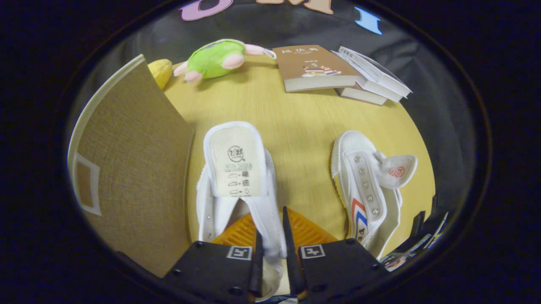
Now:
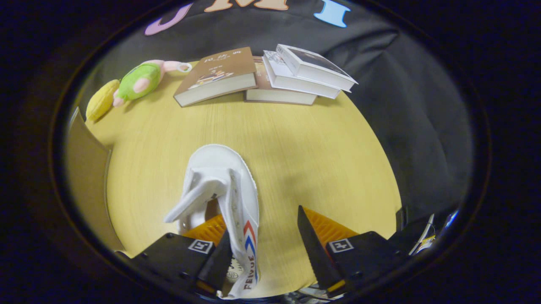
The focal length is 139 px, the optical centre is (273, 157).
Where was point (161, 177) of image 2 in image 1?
[292, 159]
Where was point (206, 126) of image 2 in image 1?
[322, 114]
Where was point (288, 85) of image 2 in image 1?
[372, 88]
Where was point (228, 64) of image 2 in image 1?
[321, 60]
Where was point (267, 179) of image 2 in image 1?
hidden
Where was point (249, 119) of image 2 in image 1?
[351, 113]
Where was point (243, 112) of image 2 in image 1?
[343, 106]
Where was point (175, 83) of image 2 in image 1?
[255, 68]
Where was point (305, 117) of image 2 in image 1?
[382, 116]
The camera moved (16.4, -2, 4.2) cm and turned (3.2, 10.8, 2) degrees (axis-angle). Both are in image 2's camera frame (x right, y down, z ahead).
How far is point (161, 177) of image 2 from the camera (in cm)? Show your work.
Match in image 1: (292, 159)
Lens distortion: too large to triangulate
Depth ≈ 16.1 cm
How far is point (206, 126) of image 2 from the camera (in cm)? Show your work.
Match in image 1: (322, 114)
Lens distortion: too large to triangulate
Depth ≈ 22.3 cm
